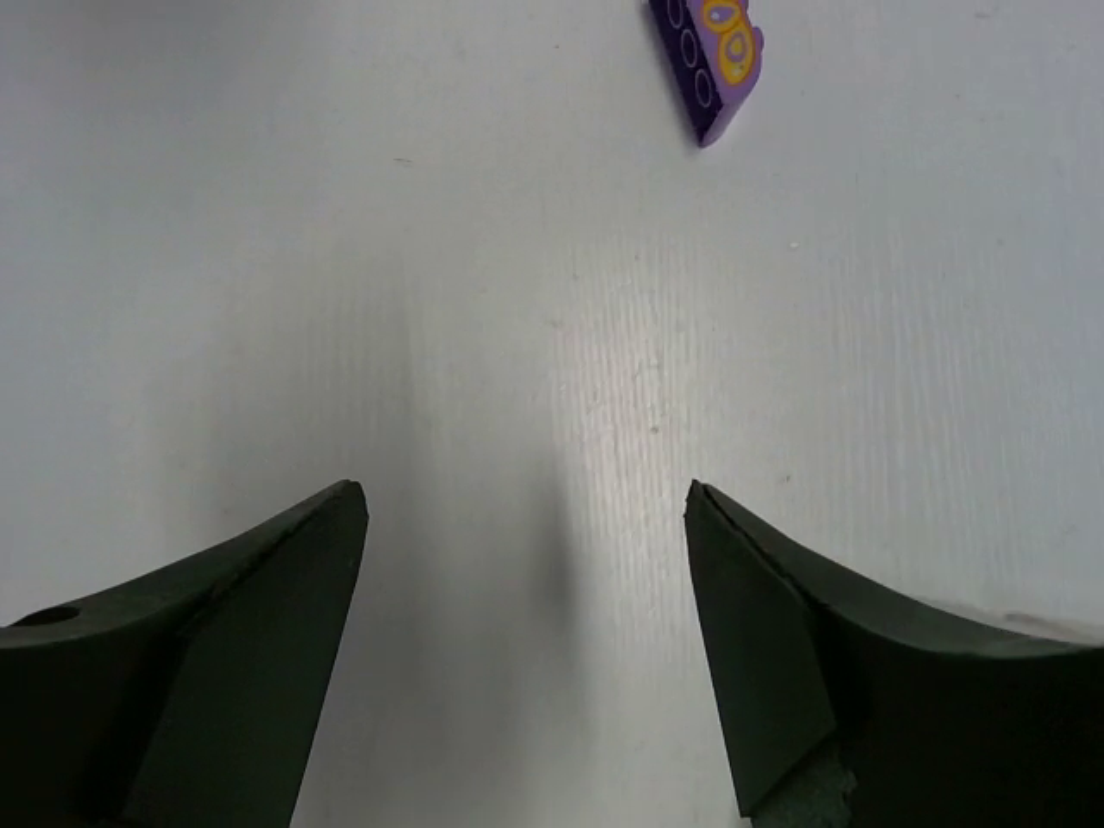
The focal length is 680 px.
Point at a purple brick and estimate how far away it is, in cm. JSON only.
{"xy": [711, 38], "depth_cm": 23.2}
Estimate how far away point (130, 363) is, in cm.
24.4
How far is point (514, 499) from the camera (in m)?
0.249
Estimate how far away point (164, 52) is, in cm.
25.1
